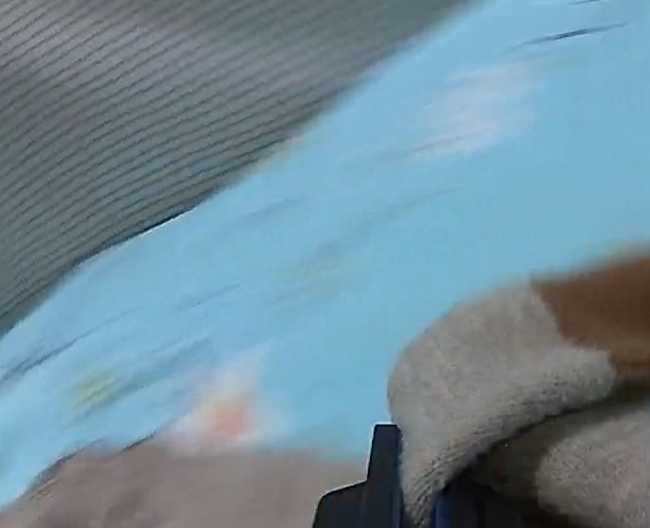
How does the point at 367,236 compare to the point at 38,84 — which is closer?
the point at 367,236

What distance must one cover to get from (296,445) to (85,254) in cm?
33.4

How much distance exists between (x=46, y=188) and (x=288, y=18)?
0.255m

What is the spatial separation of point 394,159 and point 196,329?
0.561 feet

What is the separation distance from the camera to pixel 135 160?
0.455 meters

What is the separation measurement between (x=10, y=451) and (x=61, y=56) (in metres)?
0.338

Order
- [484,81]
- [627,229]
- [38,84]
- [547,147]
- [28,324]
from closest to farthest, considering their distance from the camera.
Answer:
1. [627,229]
2. [547,147]
3. [484,81]
4. [38,84]
5. [28,324]

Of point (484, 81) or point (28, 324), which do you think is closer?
point (484, 81)

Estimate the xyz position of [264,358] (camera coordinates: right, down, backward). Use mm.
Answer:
(-36, 54, -332)

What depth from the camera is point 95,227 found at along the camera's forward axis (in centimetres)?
49.9

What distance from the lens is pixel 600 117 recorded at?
0.866 feet

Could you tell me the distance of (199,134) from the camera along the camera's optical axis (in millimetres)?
439

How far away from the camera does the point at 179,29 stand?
0.392 meters

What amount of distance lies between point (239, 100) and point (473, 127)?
0.617 ft

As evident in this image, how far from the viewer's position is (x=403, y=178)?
0.331 m

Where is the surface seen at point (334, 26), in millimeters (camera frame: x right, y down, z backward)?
(3, -169, -392)

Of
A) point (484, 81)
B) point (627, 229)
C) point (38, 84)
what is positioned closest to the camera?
point (627, 229)

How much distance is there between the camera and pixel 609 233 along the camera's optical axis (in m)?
0.228

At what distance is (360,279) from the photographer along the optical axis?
0.313 m

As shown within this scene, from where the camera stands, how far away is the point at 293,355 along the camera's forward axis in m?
0.319

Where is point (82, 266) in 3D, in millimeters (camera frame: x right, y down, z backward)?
(-232, 0, -521)

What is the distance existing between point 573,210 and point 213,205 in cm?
28.7
